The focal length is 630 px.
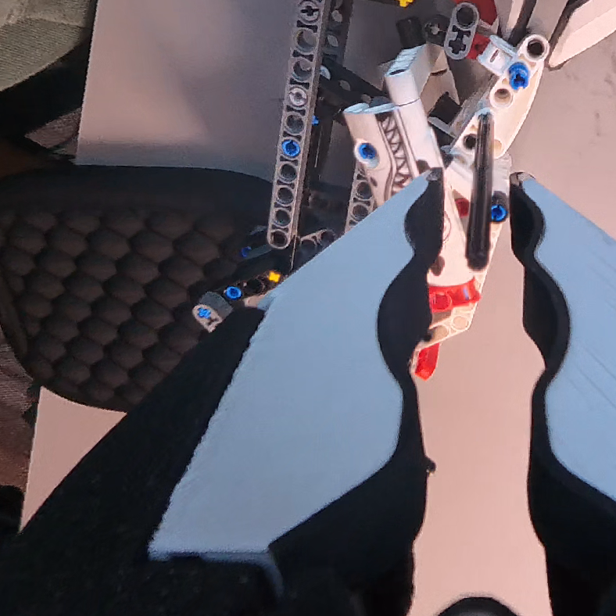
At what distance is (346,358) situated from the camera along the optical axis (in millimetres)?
88

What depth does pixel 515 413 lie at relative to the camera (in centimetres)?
28.1

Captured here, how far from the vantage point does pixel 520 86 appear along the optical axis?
159 mm

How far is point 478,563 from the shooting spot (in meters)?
0.337

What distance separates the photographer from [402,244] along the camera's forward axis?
0.107 metres

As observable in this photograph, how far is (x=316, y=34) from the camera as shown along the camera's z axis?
17.0cm

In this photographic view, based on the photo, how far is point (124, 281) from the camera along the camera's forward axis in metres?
0.317

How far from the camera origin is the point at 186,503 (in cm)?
7.6
